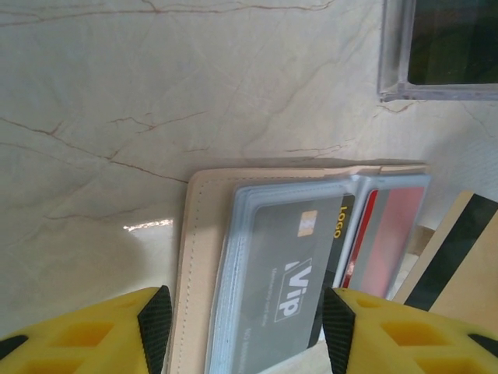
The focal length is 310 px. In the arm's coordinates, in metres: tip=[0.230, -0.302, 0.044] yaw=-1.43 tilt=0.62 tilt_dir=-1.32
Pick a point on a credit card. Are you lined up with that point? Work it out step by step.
Credit card: at (459, 258)
Going straight down, the gripper lands at: (205, 261)
Gap right in the image: about 0.134 m
Gap up in the image: about -0.032 m
Image right, in the arm's axes = (cos(yaw), sin(yaw)) = (cos(-1.43), sin(-1.43)) = (0.140, -0.990)
Image up, in the arm's axes = (-sin(yaw), cos(yaw)) = (0.990, 0.140)
Move = gap right * image right + gap up * image up = 0.134 * (0.140, -0.990) + (-0.032) * (0.990, 0.140) = (-0.013, -0.137) m
Target = tip + move = (0.230, -0.302) + (-0.013, -0.137) = (0.217, -0.439) m
Distance to move = sqrt((-0.013)^2 + (-0.137)^2) = 0.138 m
Lined up (within 0.02 m)? 0.138 >= 0.02, so no
